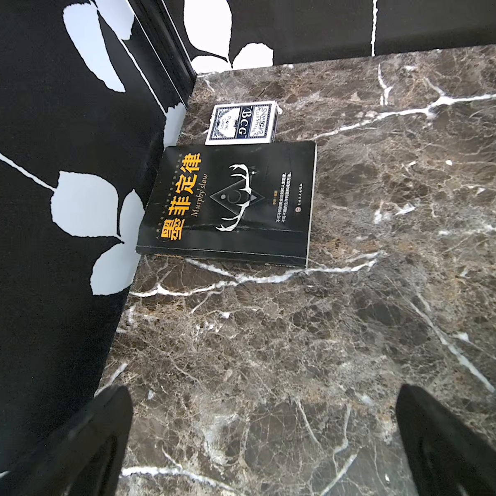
**How far should the hand move laterally to line up with the black paperback book?**
3.6 cm left

**How far forward, along the gripper's axis, is the black paperback book from the tips of the jaws?**
25.9 cm

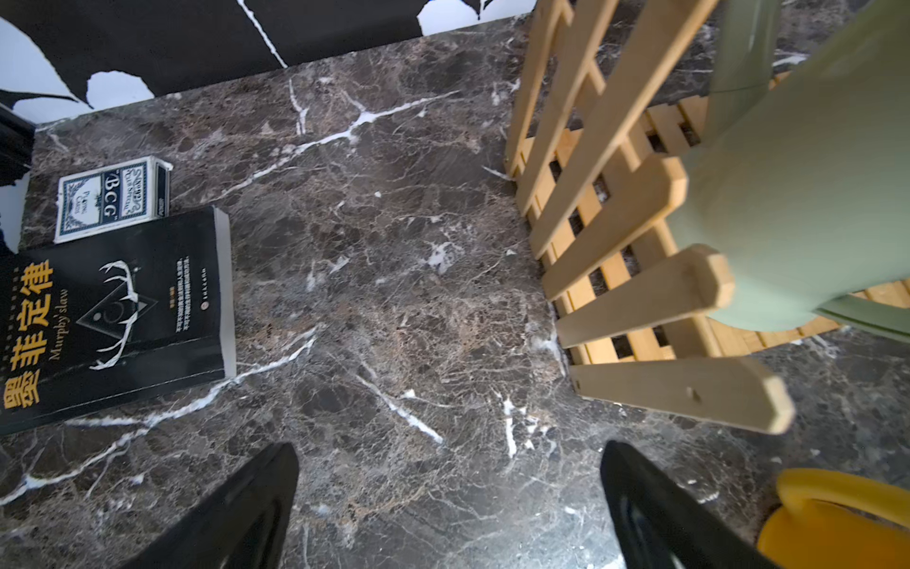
**How far should the hand move laterally to line up with the black paperback book?**
28.0 cm left

**How far forward, along the gripper's axis, is the black paperback book from the tips of the jaws?**
16.7 cm

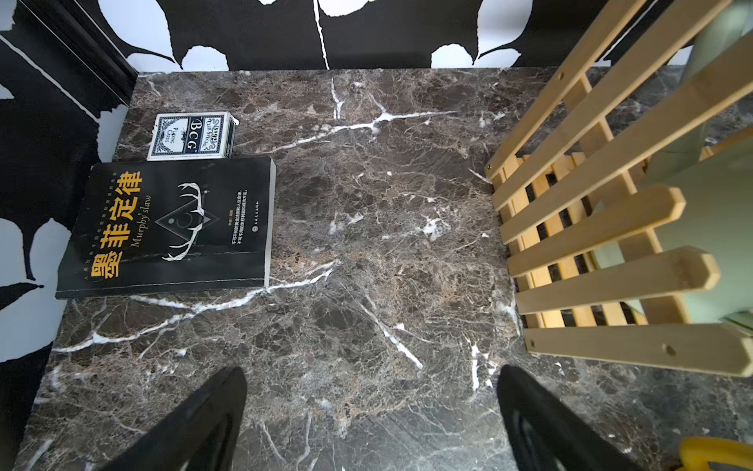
**How far should the hand move laterally to line up with the black paperback book?**
21.5 cm left

**How far forward, along the gripper's axis, is the black paperback book from the tips of the jaws?**
19.6 cm

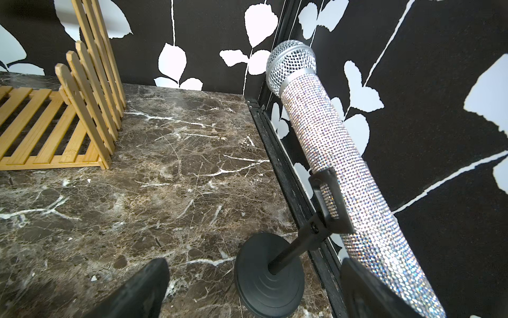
**How far should the hand move laterally to line up with the glittery silver microphone?**
8.4 cm right

**How far forward, along the gripper's axis, is the glittery silver microphone from the tips of the jaws?**
2.1 cm

